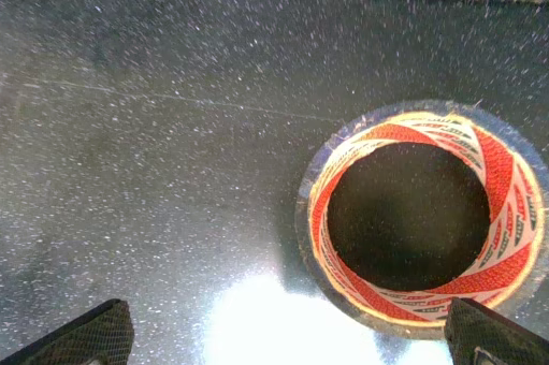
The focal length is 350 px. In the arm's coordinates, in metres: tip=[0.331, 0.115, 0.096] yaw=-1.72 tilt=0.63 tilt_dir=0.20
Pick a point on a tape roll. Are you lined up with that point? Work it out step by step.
Tape roll: at (447, 125)
Going straight down, the gripper lands at: (313, 285)
Error right in the picture ≈ 0.049 m
Error up in the picture ≈ 0.062 m
Picture right, in the arm's axes = (cos(yaw), sin(yaw)) = (cos(-1.72), sin(-1.72)) = (-0.149, -0.989)
Picture up, in the arm's axes = (-sin(yaw), cos(yaw)) = (0.989, -0.149)
Move = error right × picture right + error up × picture up = 0.049 × (-0.149, -0.989) + 0.062 × (0.989, -0.149) = (0.054, -0.058) m
New position = tip + move = (0.331, 0.115) + (0.054, -0.058) = (0.385, 0.057) m
Length of the move = √(0.054² + (-0.058)²) = 0.079 m
Lined up (within 0.02 m)? 0.079 ≥ 0.02, so no
